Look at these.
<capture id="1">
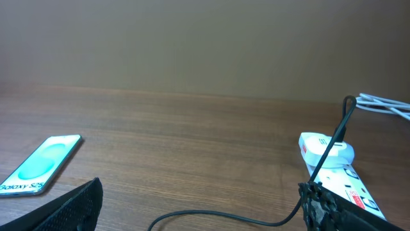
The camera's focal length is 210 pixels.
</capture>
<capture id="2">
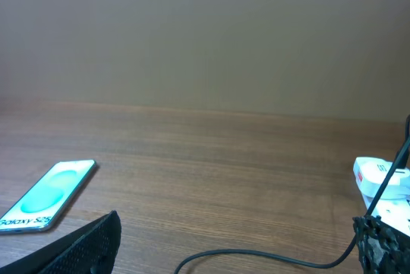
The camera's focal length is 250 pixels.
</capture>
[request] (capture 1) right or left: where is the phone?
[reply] left
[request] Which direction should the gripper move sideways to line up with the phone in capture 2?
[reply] left
